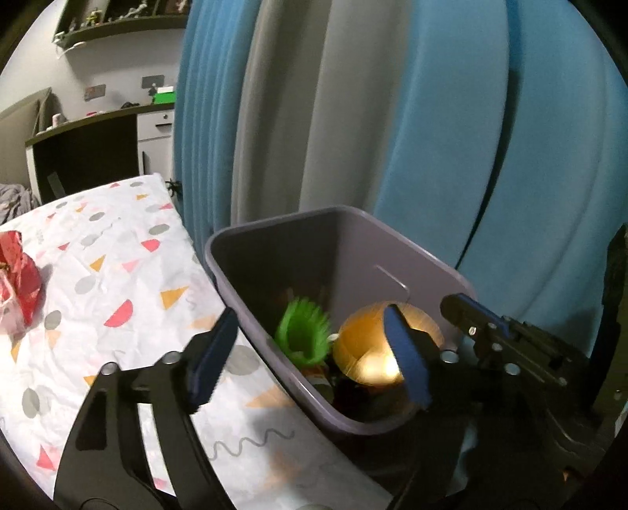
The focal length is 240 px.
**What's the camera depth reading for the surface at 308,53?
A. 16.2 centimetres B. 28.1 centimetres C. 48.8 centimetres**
B

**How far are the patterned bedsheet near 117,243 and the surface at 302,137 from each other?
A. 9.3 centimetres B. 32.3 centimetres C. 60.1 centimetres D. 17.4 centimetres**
B

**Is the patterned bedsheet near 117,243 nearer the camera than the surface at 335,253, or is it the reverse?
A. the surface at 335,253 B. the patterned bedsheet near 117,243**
B

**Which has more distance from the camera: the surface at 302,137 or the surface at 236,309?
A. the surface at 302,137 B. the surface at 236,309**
A

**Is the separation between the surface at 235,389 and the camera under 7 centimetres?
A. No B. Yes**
A

